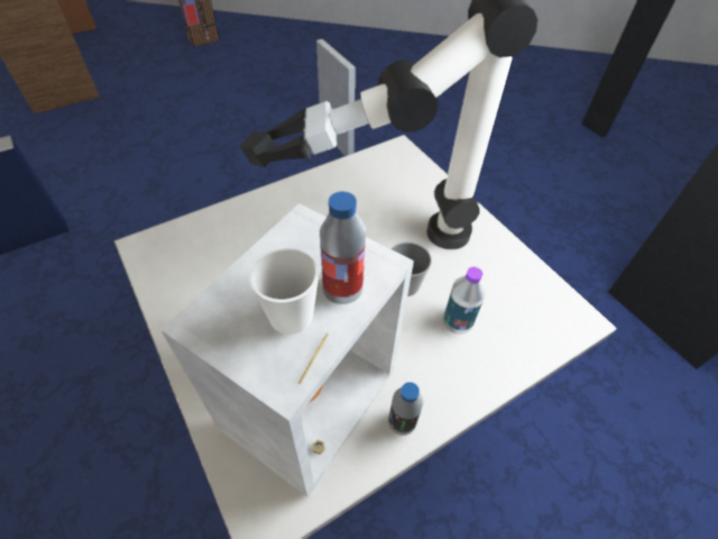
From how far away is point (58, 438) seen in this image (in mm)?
1492

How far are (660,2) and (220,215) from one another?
2.144 metres

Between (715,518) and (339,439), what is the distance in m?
1.311

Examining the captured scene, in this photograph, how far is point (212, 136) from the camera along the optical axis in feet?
8.173

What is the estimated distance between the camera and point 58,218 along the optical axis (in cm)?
197.6

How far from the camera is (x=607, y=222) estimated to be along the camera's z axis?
2153 millimetres

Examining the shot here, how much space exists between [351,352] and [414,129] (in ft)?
1.395

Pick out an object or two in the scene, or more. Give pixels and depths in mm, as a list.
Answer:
- cup [285, 283]: 579 mm
- bottle [405, 409]: 754 mm

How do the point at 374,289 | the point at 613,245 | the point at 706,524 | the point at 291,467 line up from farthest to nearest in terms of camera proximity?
1. the point at 613,245
2. the point at 706,524
3. the point at 291,467
4. the point at 374,289

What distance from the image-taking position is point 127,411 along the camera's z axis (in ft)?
5.091

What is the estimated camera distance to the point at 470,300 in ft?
2.860

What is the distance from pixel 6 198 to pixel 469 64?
1860mm

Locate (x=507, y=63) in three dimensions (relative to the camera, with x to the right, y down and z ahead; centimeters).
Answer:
(24.6, -34.1, 78.1)

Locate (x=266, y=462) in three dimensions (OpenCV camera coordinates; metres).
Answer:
(-0.151, 0.313, 0.767)

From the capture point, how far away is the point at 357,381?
2.863 feet

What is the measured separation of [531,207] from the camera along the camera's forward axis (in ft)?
7.241

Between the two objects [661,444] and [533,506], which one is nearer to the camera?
[533,506]

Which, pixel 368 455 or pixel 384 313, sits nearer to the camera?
pixel 384 313
